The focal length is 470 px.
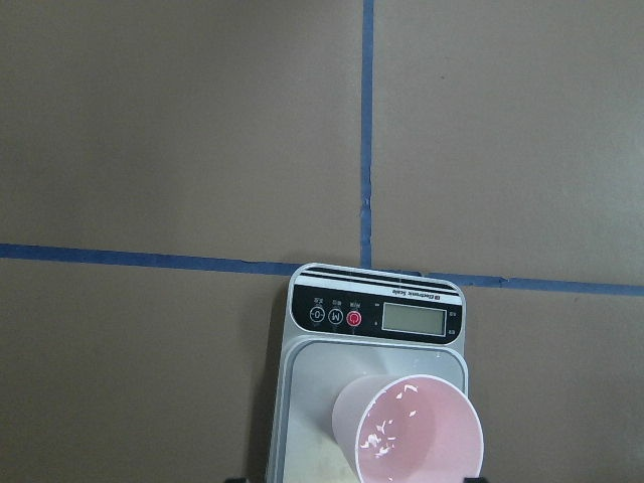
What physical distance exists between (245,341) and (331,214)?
12.3 cm

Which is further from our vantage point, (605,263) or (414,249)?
(605,263)

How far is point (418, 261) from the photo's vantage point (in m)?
0.40

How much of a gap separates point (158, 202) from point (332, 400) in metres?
0.20

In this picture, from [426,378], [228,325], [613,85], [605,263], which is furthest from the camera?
[613,85]

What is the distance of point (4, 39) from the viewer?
342 millimetres

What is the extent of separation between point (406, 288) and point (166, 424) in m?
0.20

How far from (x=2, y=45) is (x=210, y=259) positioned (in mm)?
218

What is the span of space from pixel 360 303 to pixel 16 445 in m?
0.26

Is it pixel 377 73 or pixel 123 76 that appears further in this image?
pixel 377 73

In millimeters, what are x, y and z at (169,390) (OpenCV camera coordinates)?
(-110, 106, 337)

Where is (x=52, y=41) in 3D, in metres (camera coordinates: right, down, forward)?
(-0.203, -0.152, 0.350)

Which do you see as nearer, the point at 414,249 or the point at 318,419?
the point at 318,419

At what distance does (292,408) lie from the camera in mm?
327

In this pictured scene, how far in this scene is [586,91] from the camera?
47.4 cm

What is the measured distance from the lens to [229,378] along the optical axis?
1.143 feet

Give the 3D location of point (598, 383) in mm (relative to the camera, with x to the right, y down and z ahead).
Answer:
(254, 129, 429)

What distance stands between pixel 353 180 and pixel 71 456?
290mm

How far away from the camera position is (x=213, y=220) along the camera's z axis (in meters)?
0.36

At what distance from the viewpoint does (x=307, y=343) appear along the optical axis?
33.6cm

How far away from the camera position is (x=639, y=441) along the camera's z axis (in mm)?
432

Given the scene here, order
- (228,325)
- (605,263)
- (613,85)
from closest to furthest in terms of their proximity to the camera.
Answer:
(228,325)
(605,263)
(613,85)

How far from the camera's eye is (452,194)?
41.8 centimetres
